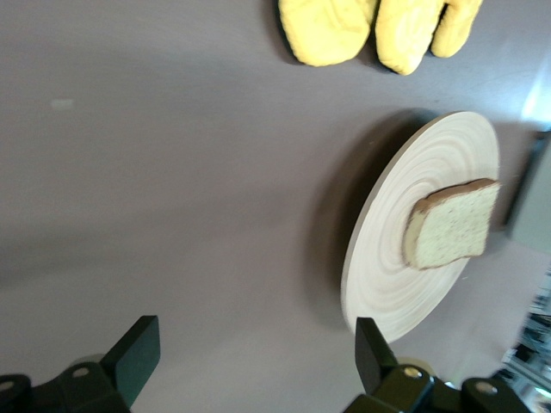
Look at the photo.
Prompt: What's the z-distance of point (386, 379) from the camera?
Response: 10.3 centimetres or so.

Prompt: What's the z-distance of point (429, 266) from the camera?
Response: 44.2 centimetres or so.

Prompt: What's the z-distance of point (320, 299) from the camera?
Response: 38.7 centimetres or so.

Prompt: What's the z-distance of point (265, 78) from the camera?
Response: 24.3 centimetres or so.

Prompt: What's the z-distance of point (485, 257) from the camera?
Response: 71.0 centimetres or so.

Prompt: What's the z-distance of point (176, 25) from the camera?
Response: 19.5 centimetres or so.

